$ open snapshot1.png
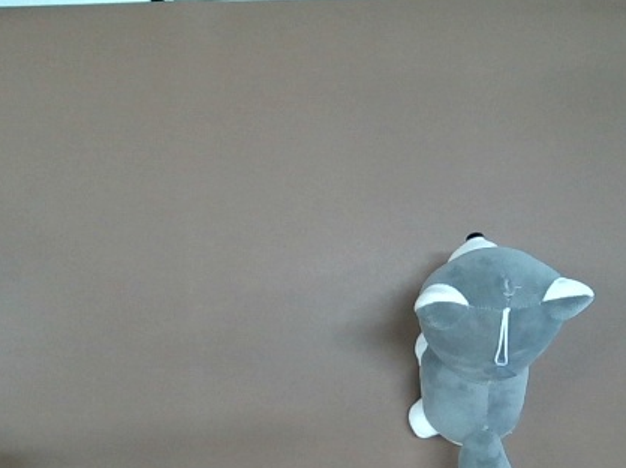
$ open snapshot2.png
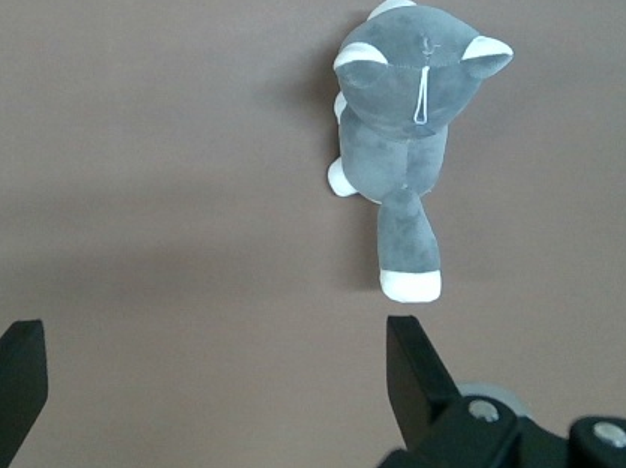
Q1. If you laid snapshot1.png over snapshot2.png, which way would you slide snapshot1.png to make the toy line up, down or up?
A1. up

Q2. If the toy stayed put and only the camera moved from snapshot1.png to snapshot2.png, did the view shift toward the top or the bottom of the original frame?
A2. the bottom

